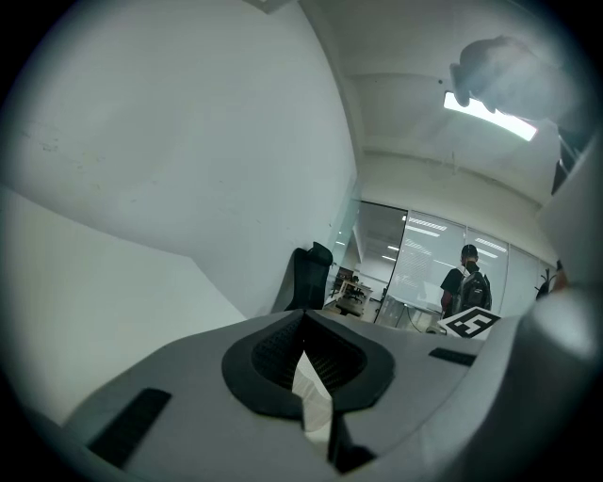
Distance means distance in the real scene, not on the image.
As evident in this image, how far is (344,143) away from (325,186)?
0.651 m

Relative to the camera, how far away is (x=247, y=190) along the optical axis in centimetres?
62.4

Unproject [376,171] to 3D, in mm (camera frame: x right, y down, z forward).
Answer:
(1425, -1332, 2409)

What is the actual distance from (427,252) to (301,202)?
235.1 cm

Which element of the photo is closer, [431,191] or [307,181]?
[307,181]

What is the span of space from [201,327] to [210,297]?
9.5cm

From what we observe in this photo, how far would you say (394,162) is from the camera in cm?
226.6

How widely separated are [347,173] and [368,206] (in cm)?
129.9

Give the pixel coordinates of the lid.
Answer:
(311, 396)

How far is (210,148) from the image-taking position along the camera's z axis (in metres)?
0.420

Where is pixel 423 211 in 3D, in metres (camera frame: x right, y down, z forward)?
(2.027, -0.492, 1.937)

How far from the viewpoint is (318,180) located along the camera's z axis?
114.6 centimetres

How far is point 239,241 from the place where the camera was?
67.1cm

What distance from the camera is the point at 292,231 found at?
103.5cm

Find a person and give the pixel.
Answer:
(468, 283)

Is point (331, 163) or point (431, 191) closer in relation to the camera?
point (331, 163)

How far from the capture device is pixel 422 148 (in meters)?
1.761

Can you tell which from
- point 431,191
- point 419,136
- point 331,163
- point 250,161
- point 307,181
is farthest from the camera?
point 431,191

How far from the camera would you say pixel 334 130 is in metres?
1.134
